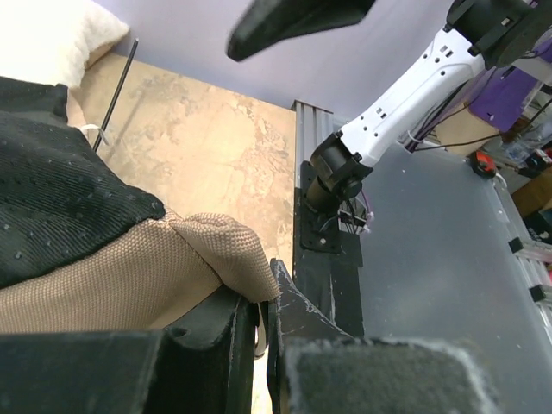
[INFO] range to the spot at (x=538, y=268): 0.726 metres
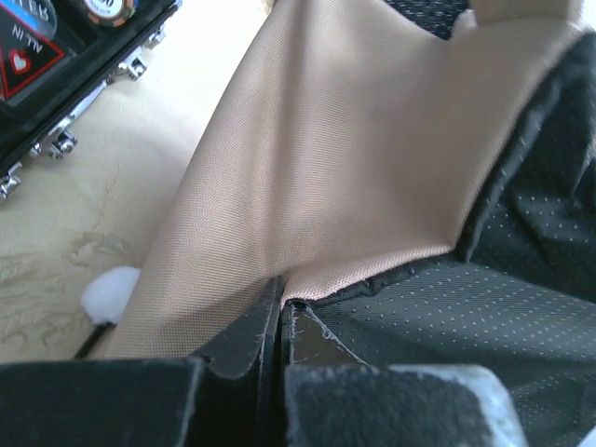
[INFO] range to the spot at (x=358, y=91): 0.207 metres
